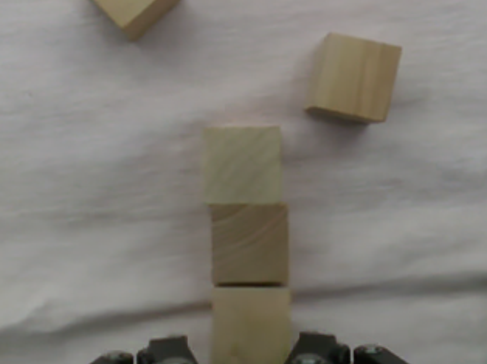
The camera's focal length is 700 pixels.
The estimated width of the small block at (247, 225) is 1.1 inches.
